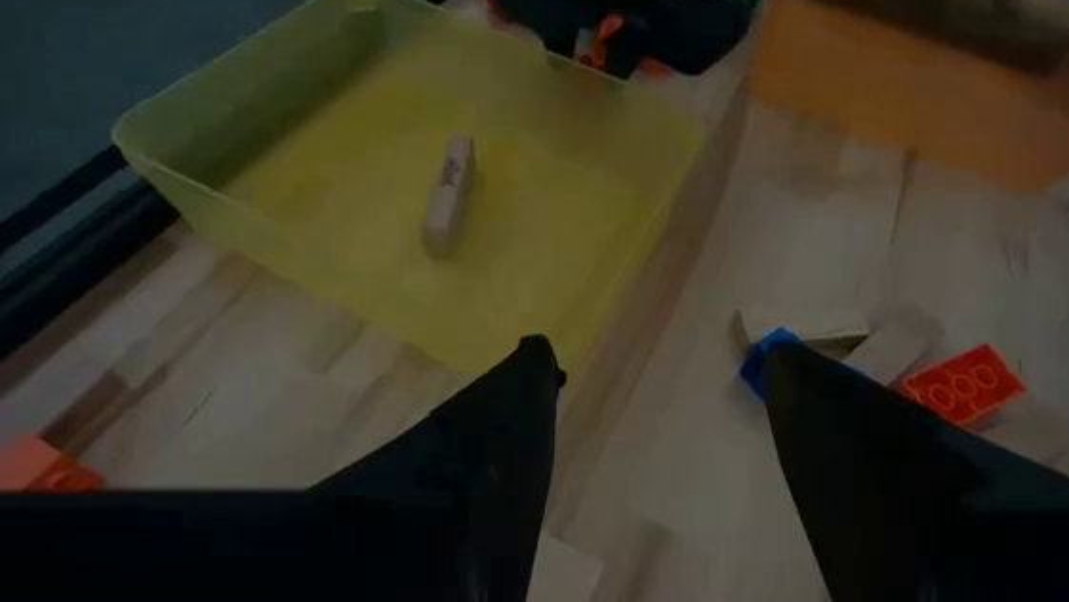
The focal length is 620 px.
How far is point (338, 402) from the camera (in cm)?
29.7
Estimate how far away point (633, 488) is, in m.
0.29
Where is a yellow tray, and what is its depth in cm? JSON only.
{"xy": [286, 143], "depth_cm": 38.9}
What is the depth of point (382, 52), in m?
0.43
